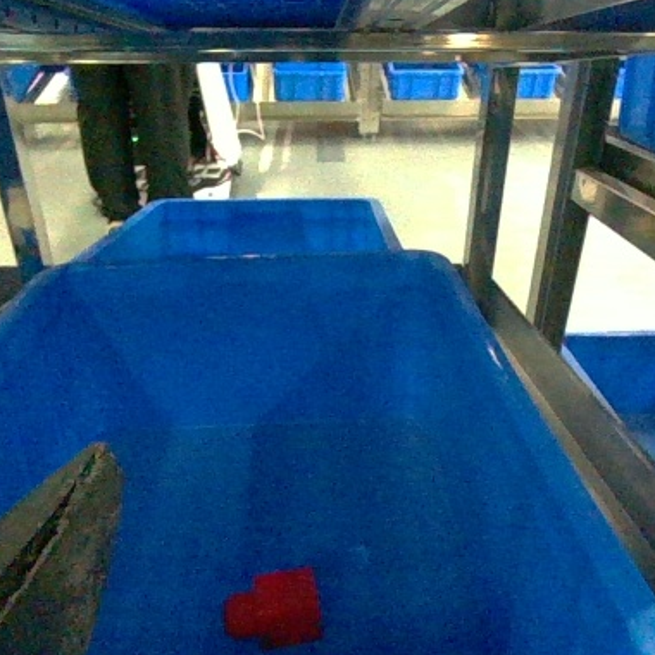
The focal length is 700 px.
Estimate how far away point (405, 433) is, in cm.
61.7
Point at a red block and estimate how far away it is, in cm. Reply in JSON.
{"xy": [273, 607], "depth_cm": 41.1}
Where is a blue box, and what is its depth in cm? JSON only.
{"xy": [538, 455], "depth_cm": 32.3}
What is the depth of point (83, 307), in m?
0.581
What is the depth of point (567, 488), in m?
0.299
